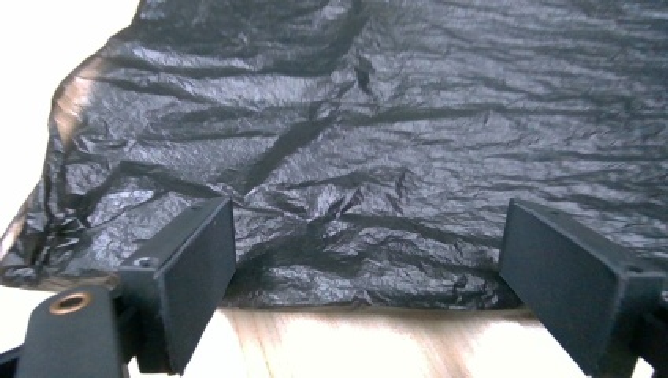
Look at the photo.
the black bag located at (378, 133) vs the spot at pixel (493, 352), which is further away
The more distant is the black bag located at (378, 133).
